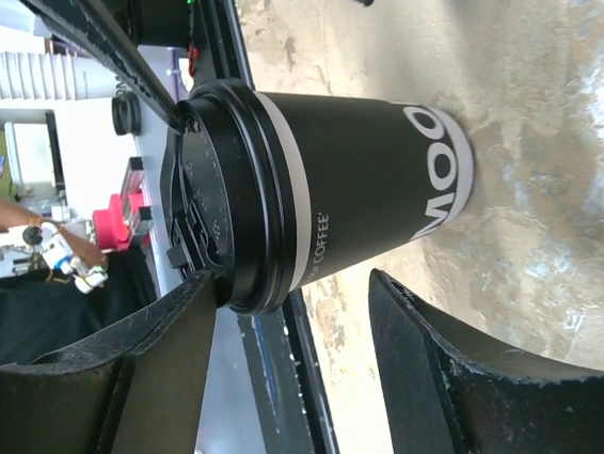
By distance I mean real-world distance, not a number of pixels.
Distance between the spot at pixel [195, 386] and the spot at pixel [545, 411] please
9.0 centimeters
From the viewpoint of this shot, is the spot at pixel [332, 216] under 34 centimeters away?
yes
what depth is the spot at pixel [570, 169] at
15.3 centimeters
